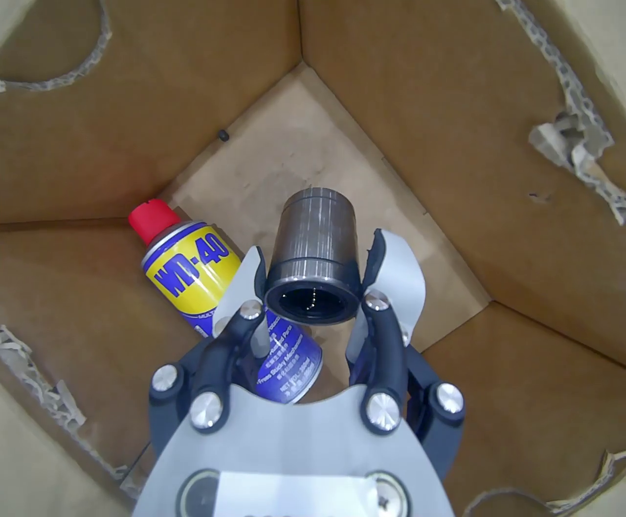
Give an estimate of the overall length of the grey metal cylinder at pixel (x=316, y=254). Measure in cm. about 7.3 centimetres
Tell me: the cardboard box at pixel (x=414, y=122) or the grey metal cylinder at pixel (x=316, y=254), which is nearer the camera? the grey metal cylinder
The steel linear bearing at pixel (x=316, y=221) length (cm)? about 7.3 centimetres
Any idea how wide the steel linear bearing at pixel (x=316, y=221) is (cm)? about 4.1 centimetres
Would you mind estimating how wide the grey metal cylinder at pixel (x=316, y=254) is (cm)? about 4.2 centimetres
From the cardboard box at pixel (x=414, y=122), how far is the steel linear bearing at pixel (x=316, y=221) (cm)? about 9.2 centimetres
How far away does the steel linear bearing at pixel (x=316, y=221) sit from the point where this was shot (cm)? about 11.6 centimetres
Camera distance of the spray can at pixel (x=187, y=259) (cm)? about 16.7 centimetres
